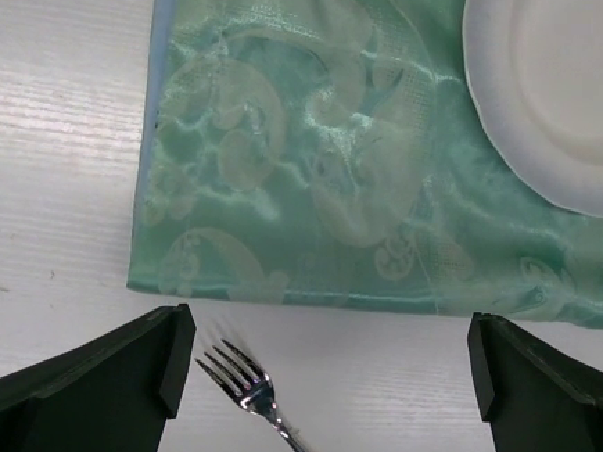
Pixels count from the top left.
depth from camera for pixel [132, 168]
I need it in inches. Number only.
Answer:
12.4
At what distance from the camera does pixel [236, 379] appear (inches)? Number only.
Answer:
13.3
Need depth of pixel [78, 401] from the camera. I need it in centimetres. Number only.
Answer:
9.8
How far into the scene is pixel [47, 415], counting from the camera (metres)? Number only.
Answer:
0.088
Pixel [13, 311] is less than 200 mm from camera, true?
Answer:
No.
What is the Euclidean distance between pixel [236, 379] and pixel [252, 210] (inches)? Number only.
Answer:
4.2
